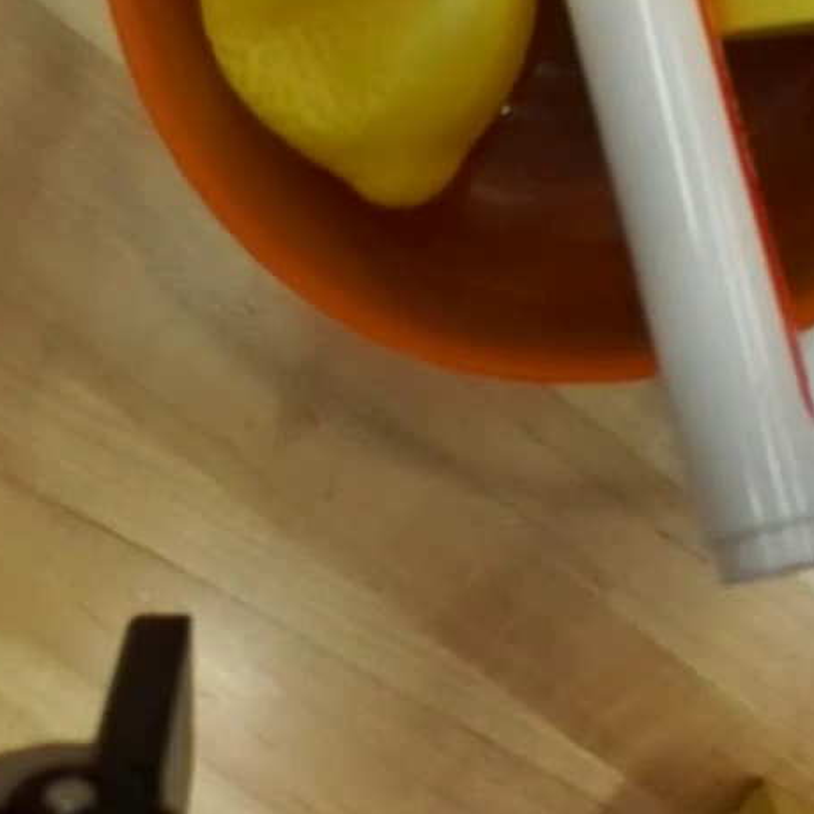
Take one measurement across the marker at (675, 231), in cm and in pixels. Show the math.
Real span ~ 1.6 cm
Edges: (629, 245), (759, 209)
Span in the image = sqrt((759 - 629)**2 + (245 - 209)**2) = 135 px
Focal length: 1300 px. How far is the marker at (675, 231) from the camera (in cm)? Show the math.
Depth = focal length * real span / span in the image = 1300 * 1.6 / 135 = 15.4 cm
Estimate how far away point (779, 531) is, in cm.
15.1
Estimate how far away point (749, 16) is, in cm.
16.0
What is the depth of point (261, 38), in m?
0.172
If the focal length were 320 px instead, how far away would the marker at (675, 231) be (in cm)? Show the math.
Depth = focal length * real span / span in the image = 320 * 1.6 / 135 = 3.8 cm
